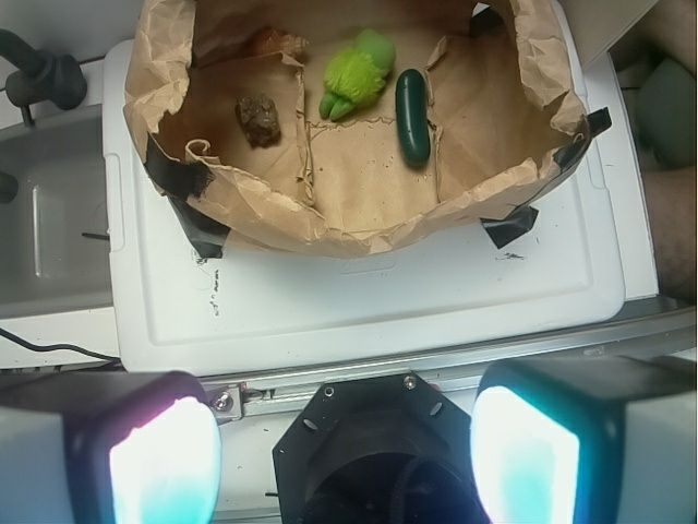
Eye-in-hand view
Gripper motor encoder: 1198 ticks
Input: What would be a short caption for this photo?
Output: Assorted items in an open paper bag
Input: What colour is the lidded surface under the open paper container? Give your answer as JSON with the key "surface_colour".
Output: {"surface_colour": "white"}
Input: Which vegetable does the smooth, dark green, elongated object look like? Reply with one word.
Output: Cucumber
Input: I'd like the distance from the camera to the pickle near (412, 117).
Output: Around 27.5 centimetres
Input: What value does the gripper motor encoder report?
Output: The gripper motor encoder reports 1198 ticks.
